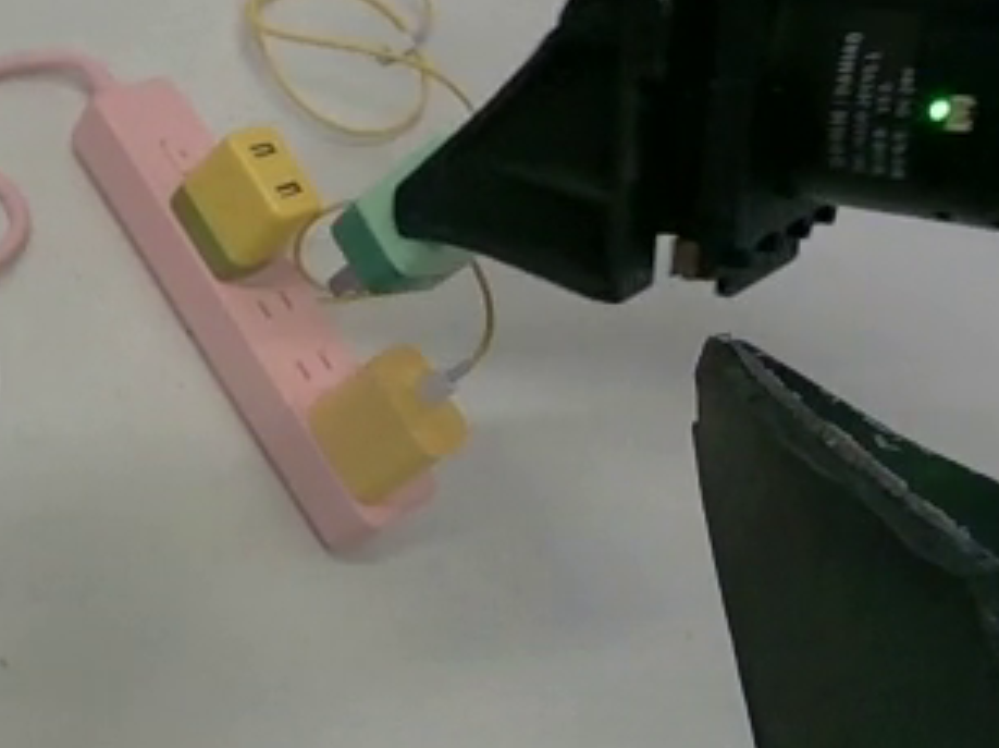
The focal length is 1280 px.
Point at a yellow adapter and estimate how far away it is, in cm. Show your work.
Position in the image: (390, 419)
Opposite edges: (354, 374), (422, 471)
Apparent size = sqrt((422 - 354)**2 + (471 - 374)**2) = 118 px
Actual size ~ 4.1 cm
Distance from the camera = focal length * actual size / apparent size = 1280 * 4.1 / 118 = 44.5 cm
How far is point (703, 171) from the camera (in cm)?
28.5
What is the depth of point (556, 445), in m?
0.560
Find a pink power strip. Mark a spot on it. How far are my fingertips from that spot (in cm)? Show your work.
Where the fingertips would meet: at (339, 360), depth ~ 14.9 cm
Pink power strip: at (269, 338), depth ~ 48.3 cm
Forward = object depth - fingertip depth = 48.3 - 14.9 = 33.4 cm
Right of the fingertips ~ -4.0 cm
Down from the fingertips ~ 3.1 cm
Total distance = sqrt(forward**2 + right**2 + down**2) = sqrt(33.4**2 + (-4.0)**2 + 3.1**2) = 33.8 cm
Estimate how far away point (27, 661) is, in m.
0.415
